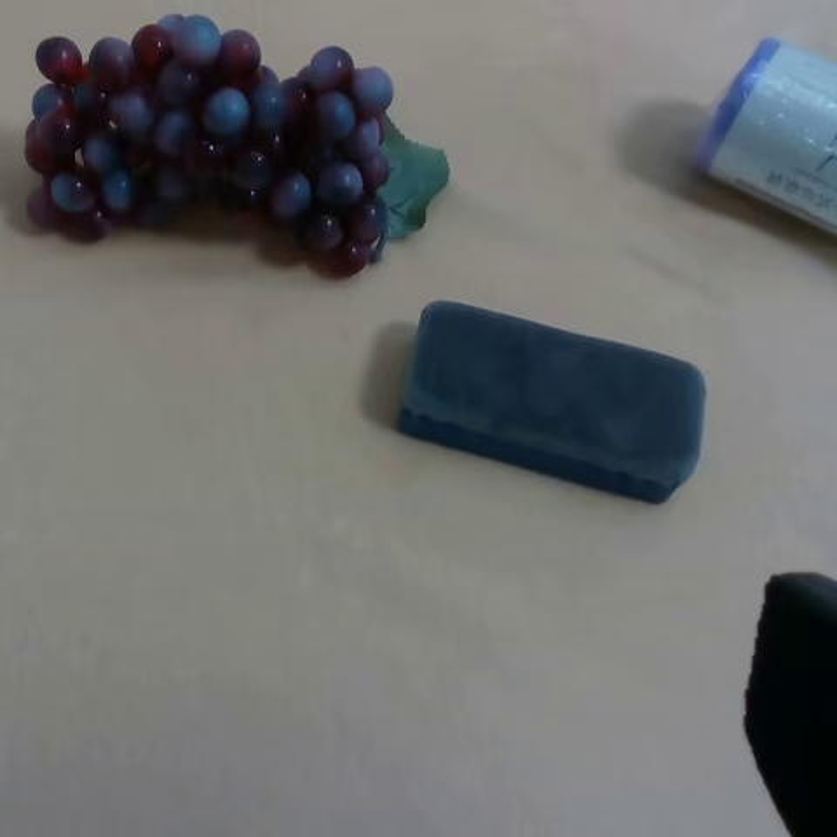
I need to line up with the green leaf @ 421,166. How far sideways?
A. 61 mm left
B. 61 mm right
B. 61 mm right
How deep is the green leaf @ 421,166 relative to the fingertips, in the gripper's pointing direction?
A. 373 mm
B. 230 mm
A. 373 mm
